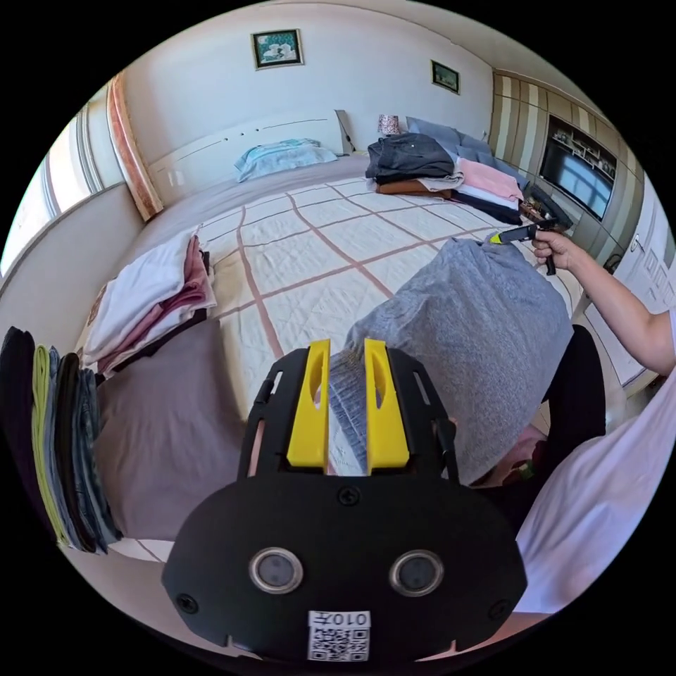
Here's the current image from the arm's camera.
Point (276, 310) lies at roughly 35.3cm from the camera.
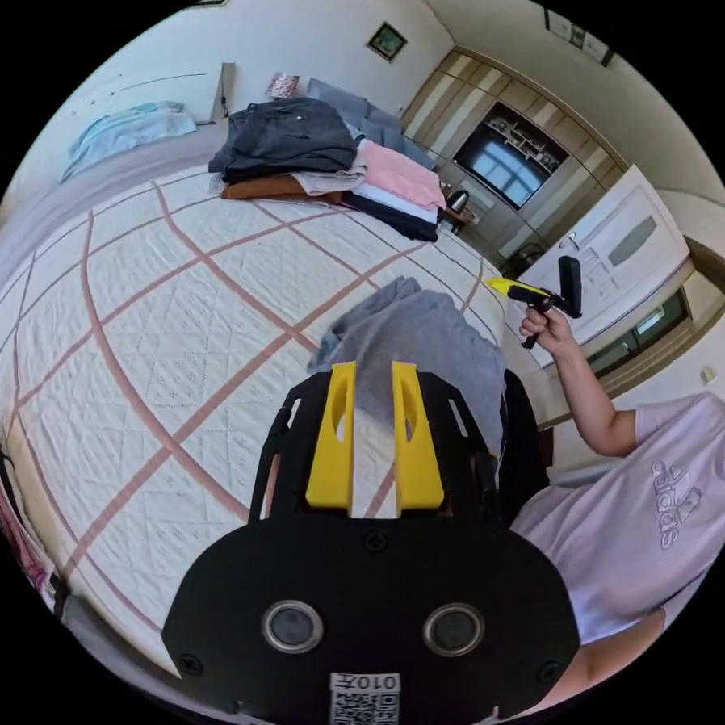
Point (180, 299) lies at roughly 27.7cm from the camera.
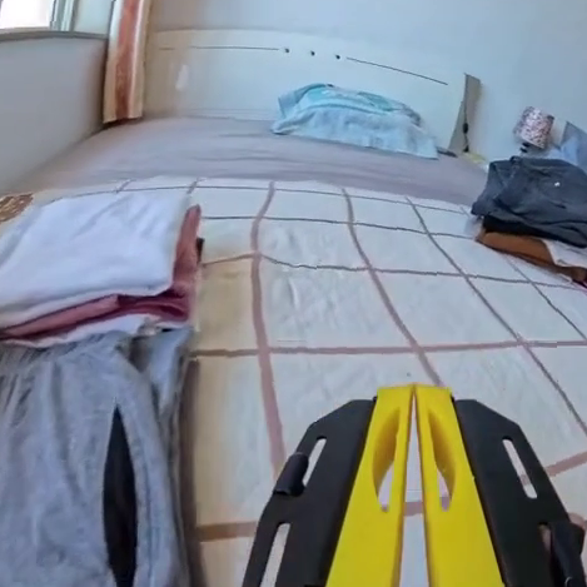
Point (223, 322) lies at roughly 52.7cm from the camera.
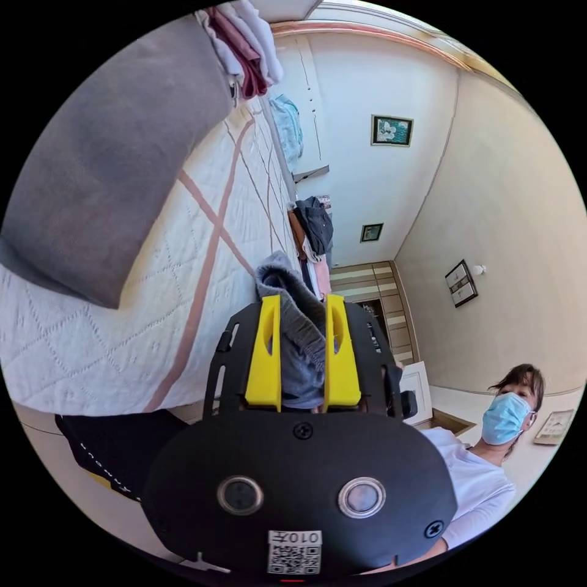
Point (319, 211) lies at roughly 106.2cm from the camera.
